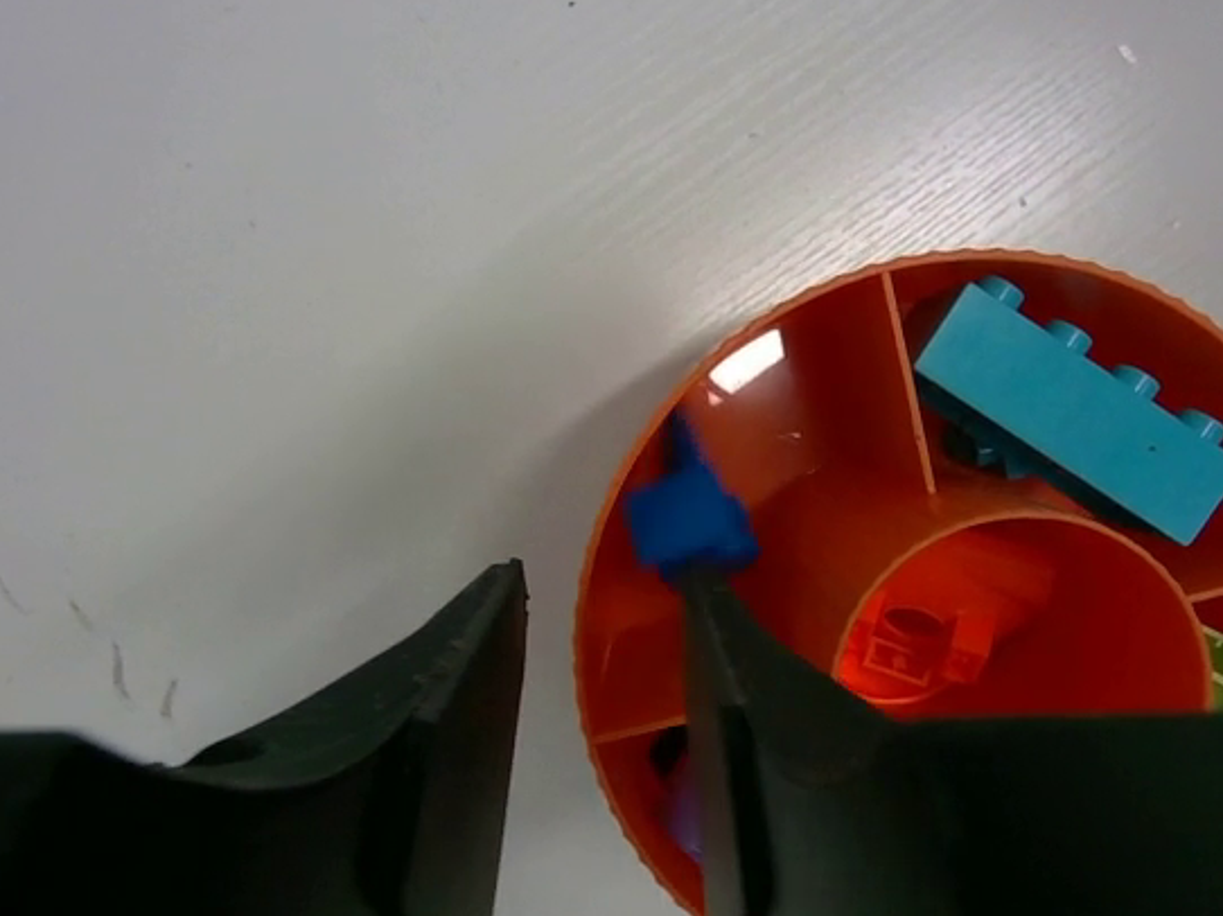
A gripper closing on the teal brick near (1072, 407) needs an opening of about 23 mm.
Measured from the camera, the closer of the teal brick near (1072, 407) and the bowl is the teal brick.
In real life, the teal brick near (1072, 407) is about 63 mm long.
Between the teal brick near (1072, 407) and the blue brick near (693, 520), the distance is 74 mm.
